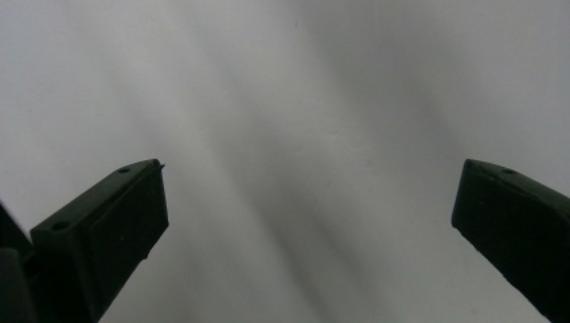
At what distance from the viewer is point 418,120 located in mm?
150

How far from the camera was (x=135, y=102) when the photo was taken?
15.1 centimetres

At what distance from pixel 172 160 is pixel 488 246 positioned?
0.454ft

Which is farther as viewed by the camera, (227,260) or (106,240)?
(227,260)

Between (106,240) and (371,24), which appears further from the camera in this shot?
(371,24)

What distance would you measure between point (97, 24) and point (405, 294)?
0.21m

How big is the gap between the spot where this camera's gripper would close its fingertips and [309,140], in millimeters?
43

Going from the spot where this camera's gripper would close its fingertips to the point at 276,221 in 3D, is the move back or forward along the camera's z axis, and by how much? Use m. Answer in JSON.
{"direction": "forward", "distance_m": 0.044}

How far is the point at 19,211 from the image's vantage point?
156 millimetres

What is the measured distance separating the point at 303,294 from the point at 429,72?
5.28 inches

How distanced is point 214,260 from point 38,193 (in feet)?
0.33

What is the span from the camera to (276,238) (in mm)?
157

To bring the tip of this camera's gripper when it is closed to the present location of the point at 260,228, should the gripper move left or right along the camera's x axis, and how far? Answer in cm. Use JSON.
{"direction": "left", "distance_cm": 2.2}

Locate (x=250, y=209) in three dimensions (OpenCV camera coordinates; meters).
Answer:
(-0.018, 0.026, 0.155)

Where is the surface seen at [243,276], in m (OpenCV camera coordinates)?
(-0.022, 0.063, 0.159)

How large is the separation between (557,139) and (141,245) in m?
0.19

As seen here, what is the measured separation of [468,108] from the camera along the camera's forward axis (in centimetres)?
14.8

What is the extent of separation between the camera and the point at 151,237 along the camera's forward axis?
0.270ft

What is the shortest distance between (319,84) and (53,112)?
0.14 metres

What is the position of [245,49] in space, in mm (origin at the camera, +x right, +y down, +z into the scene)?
(-20, -57, 148)

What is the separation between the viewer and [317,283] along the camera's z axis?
15.9cm

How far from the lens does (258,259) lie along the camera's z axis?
0.16 meters

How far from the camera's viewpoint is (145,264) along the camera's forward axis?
15.8 centimetres

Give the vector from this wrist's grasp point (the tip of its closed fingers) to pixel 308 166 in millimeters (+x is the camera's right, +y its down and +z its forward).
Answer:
(4, -4, 41)

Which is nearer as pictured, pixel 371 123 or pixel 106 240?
pixel 106 240
